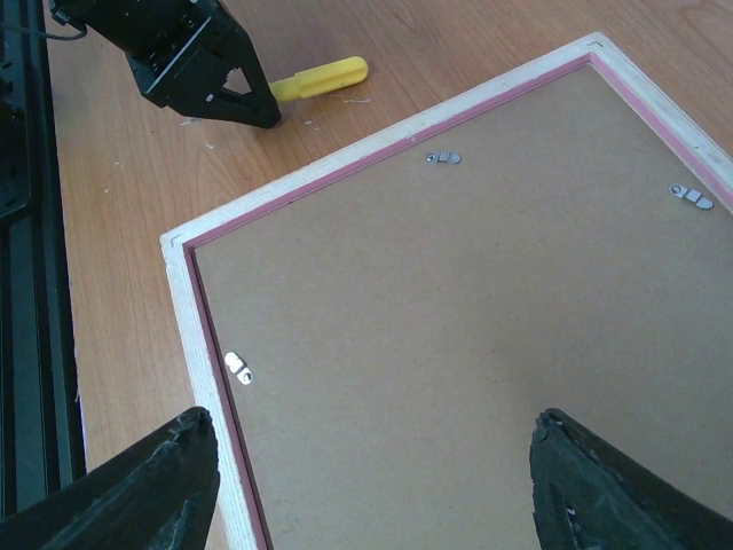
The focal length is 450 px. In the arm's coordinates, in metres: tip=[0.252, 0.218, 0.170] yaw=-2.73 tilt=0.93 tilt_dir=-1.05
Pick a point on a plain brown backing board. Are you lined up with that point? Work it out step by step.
Plain brown backing board: pixel (458, 298)
Spot straight below the gripper: (419, 457)
Offset right in the image ≈ 0.027 m
Offset up in the image ≈ 0.086 m
Image right, in the arm's axes = (cos(yaw), sin(yaw)) = (cos(-2.73), sin(-2.73)) = (-0.916, -0.400)
Image up, in the arm's axes = (-sin(yaw), cos(yaw)) = (0.400, -0.916)
Move = offset right * image right + offset up * image up = 0.027 * (-0.916, -0.400) + 0.086 * (0.400, -0.916) = (0.010, -0.090) m
Target = tip + move = (0.252, 0.218) + (0.010, -0.090) = (0.262, 0.128) m
Distance to move = sqrt(0.010^2 + (-0.090)^2) = 0.091 m
Lined up (within 0.02 m)? 0.091 >= 0.02, so no
